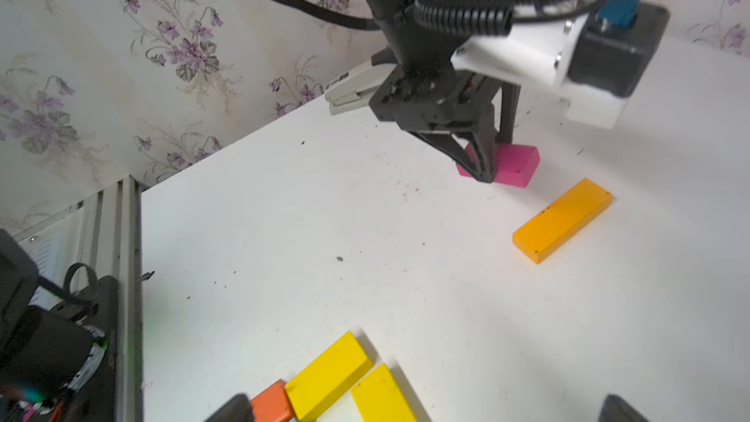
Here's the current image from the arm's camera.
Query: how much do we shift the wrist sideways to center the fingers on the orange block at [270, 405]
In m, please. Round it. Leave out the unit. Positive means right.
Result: -0.11
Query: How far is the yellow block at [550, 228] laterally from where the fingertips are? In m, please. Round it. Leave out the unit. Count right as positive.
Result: 0.11
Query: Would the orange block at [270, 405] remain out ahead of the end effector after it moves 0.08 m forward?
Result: Yes.
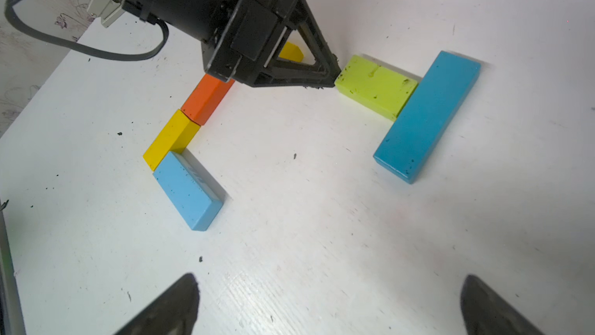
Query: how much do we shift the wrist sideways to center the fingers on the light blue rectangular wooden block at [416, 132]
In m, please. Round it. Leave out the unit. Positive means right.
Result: 0.06
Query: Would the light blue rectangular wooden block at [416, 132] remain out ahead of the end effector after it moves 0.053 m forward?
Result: Yes.
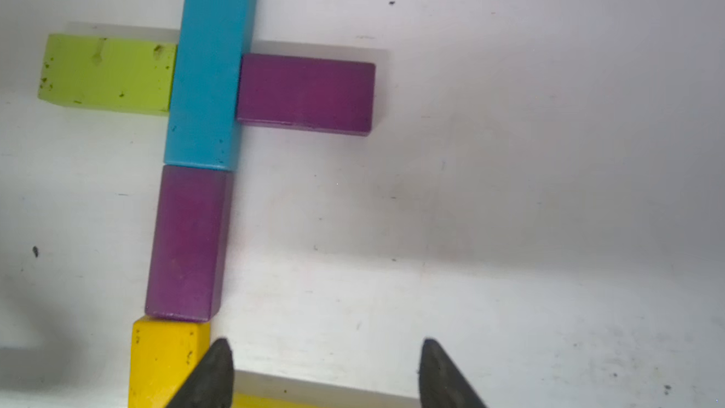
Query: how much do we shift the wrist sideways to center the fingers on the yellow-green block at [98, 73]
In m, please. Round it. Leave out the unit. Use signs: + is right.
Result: -0.10
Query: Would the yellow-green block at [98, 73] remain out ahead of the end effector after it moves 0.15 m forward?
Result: No.
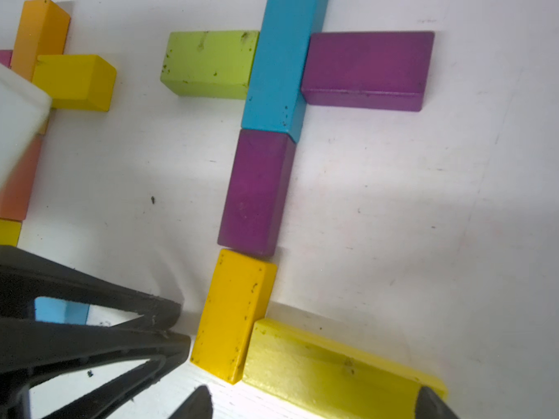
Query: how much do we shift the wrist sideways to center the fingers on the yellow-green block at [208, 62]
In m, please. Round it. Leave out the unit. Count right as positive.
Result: -0.06
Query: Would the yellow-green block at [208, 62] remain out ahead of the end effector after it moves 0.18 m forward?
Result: No.
